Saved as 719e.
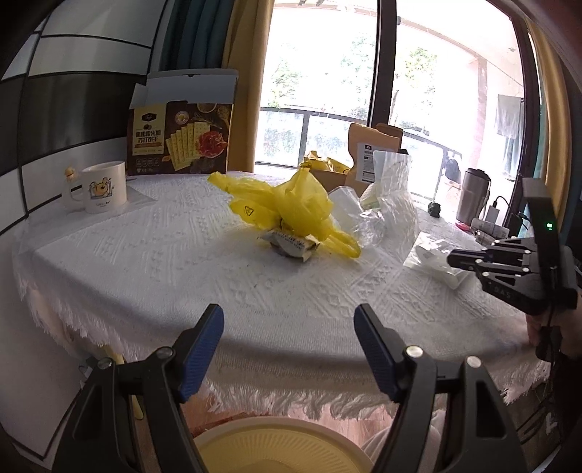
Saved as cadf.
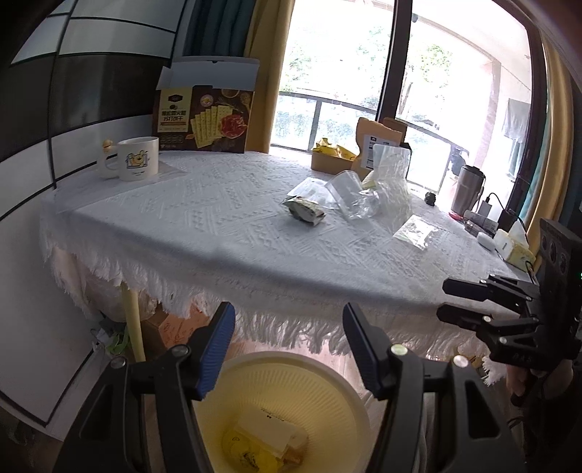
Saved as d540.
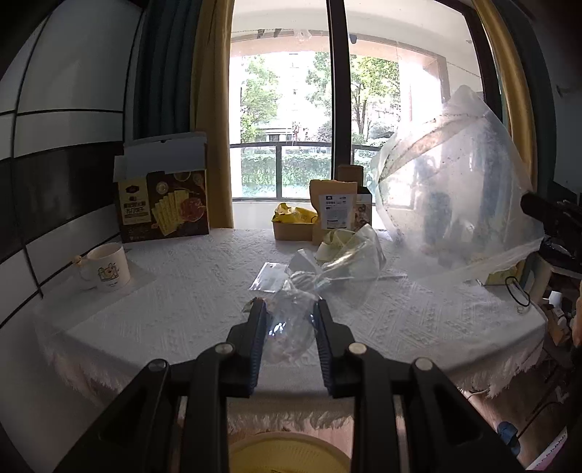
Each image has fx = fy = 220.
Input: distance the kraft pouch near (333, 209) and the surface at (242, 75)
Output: 2230 millimeters
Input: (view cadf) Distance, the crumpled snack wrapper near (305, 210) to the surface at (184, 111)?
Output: 563 millimeters
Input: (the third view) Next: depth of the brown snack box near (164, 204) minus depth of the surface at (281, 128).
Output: -1522 millimeters
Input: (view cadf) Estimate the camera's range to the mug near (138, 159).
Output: 350 millimeters
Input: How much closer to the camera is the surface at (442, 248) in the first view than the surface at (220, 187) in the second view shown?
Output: 120 millimeters
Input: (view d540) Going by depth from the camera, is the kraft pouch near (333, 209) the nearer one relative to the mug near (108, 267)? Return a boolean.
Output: false
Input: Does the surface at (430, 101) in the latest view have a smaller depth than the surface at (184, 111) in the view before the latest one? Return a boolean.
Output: false
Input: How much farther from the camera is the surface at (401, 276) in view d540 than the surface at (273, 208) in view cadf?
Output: 106 millimeters
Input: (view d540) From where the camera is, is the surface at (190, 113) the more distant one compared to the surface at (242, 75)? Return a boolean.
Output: false
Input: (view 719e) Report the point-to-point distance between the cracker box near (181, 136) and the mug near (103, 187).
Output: 324 millimeters
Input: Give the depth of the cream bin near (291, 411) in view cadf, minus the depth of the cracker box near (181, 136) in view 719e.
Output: -215 millimeters
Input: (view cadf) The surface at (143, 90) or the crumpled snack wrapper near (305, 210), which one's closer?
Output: the crumpled snack wrapper near (305, 210)
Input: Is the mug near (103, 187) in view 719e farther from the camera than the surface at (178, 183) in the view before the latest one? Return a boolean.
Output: false
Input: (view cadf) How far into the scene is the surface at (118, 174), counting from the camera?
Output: 356 millimeters
